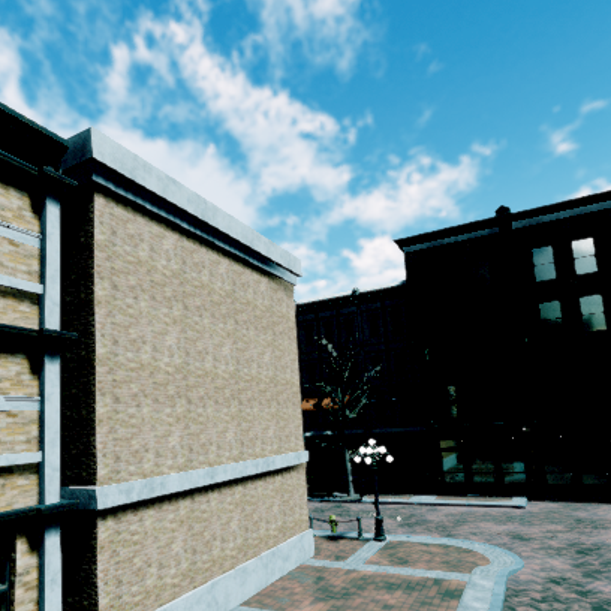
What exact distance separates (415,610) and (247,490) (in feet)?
16.5

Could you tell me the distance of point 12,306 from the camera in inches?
291

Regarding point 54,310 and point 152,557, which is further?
point 152,557

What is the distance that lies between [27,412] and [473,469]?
80.7ft

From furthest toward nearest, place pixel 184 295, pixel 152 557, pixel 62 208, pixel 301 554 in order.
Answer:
pixel 301 554
pixel 184 295
pixel 62 208
pixel 152 557

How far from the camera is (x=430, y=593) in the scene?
11729mm

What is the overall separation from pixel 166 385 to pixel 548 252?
2364 centimetres

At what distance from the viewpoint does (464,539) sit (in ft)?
56.3

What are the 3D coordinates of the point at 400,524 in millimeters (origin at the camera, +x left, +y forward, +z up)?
(-4050, 20185, -9562)

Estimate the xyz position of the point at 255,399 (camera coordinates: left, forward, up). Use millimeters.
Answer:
(1540, 13932, -2836)

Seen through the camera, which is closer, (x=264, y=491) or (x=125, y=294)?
(x=125, y=294)

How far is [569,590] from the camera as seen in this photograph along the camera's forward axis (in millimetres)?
12073

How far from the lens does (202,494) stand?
35.7 feet

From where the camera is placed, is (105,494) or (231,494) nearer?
(105,494)

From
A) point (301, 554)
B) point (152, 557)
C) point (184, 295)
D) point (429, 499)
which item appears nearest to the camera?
point (152, 557)

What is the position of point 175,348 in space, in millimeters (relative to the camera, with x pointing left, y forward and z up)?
(3090, 11010, -1045)

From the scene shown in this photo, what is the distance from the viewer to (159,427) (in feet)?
32.8

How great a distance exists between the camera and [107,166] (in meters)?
9.79

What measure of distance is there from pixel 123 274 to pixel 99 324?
1.34m

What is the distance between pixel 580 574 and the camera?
524 inches

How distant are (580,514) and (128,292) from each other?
70.1 feet

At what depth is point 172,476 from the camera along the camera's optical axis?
9.92 meters

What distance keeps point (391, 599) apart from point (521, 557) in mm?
5937
